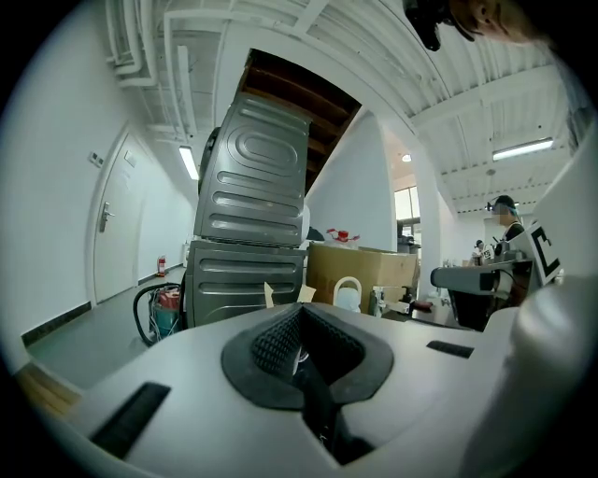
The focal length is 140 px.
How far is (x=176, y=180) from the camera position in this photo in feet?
8.35

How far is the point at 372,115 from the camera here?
123.8 cm

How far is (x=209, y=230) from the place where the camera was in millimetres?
494

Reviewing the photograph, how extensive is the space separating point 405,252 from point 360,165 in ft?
3.64

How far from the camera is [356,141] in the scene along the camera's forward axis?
147.0 cm

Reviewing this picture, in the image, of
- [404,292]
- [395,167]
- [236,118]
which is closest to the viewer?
[236,118]

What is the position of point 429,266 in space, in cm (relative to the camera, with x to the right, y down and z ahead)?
(155.5, 38.4, 133.2)

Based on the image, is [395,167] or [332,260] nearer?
[332,260]

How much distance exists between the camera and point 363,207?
1.34 meters

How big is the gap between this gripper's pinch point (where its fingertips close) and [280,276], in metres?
0.55

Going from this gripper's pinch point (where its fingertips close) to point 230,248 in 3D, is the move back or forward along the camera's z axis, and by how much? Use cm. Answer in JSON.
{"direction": "forward", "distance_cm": 42.0}

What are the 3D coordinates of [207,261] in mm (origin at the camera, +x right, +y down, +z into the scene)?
(-361, 105, 486)

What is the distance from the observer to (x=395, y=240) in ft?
3.52

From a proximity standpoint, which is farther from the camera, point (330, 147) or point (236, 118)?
point (330, 147)

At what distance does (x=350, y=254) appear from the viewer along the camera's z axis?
0.70 metres

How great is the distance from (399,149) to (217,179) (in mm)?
6282

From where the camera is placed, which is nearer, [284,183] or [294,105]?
[284,183]

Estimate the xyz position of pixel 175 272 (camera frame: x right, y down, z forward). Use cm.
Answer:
(-311.9, 92.9, 275.8)

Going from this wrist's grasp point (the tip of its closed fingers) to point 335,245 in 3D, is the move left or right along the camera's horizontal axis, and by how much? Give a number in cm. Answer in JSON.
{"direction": "right", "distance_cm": 20.4}

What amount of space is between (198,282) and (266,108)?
0.93 m

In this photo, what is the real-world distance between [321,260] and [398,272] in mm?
457

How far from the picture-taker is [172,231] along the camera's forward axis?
111.17 inches

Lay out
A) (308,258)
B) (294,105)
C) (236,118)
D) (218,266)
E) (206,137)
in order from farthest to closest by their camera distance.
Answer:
1. (206,137)
2. (294,105)
3. (308,258)
4. (236,118)
5. (218,266)

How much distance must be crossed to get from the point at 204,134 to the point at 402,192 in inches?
274.15

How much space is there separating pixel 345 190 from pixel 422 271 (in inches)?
55.27

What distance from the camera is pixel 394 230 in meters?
1.08

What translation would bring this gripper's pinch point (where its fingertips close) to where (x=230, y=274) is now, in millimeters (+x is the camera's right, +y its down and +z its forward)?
(-292, 105, 414)
